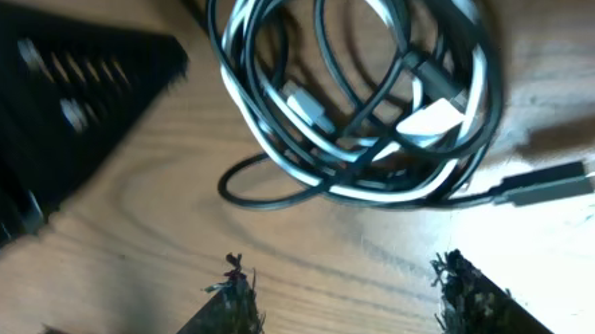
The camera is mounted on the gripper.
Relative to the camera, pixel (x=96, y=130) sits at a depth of 14.8 cm.
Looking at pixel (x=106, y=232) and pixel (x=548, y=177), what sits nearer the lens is pixel (x=548, y=177).
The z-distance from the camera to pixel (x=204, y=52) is 24.2 cm.
